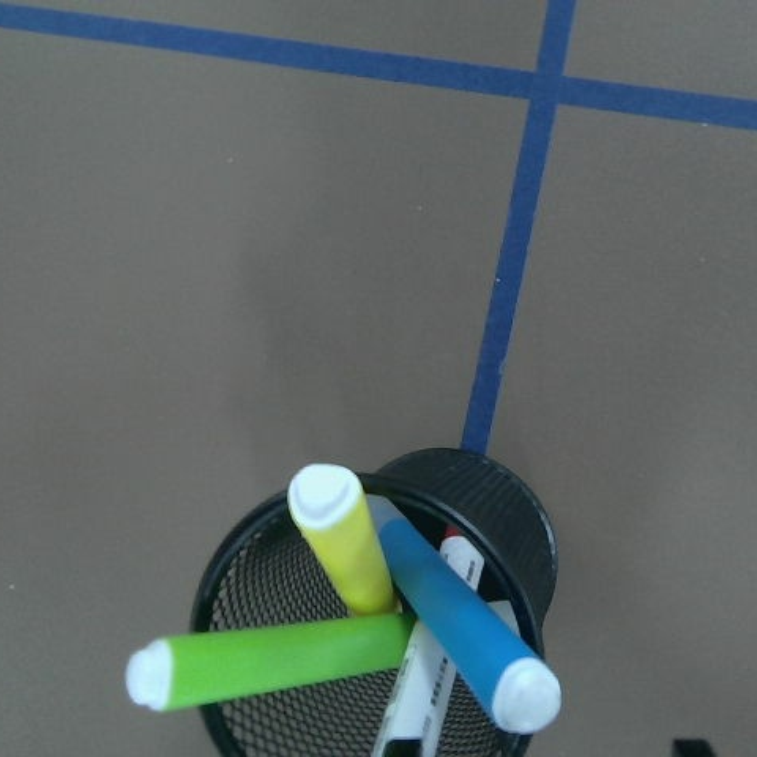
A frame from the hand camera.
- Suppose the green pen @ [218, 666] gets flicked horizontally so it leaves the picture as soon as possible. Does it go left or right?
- Left.
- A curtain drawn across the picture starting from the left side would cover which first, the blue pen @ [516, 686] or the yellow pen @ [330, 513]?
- The yellow pen.
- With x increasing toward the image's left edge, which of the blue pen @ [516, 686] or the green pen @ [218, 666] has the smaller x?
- The blue pen.
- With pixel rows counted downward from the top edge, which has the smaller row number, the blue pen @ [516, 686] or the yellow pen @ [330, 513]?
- The yellow pen.
